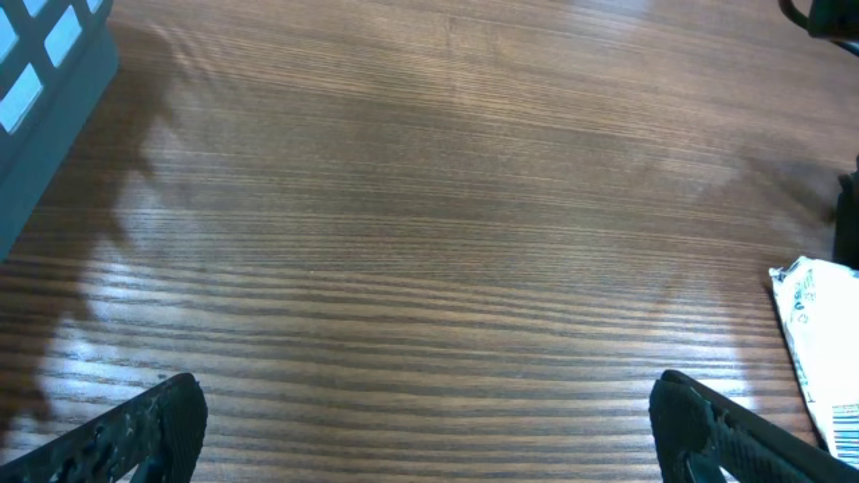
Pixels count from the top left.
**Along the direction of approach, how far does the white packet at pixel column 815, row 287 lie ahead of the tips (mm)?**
Approximately 137 mm.

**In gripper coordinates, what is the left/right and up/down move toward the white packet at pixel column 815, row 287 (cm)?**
Move 21.6 cm right and 5.7 cm down.

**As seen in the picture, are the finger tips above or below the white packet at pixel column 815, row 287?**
The finger tips appear below the white packet at pixel column 815, row 287 in the picture.

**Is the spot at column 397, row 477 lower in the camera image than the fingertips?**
Yes.

